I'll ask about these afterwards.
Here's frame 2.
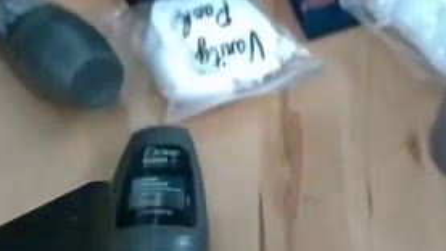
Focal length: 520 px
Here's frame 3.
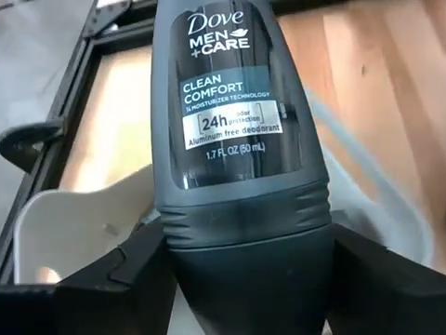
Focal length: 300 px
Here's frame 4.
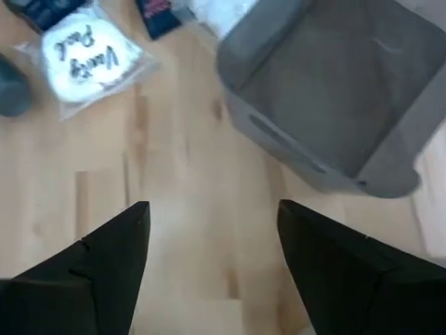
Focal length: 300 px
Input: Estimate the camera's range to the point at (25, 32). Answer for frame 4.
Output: Approximately 27.5 cm.
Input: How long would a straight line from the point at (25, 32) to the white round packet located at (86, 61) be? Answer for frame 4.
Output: Approximately 9.5 cm.
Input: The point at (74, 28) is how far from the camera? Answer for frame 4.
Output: Approximately 24.5 cm.
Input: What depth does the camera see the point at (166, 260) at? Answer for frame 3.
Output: Approximately 8.0 cm.
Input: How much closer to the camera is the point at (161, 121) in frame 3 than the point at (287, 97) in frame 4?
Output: 18.9 cm.
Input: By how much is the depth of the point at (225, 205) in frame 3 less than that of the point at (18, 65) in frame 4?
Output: 19.9 cm.
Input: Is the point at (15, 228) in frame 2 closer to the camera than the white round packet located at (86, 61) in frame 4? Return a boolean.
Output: True
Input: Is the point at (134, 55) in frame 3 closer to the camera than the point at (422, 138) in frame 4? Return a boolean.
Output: False
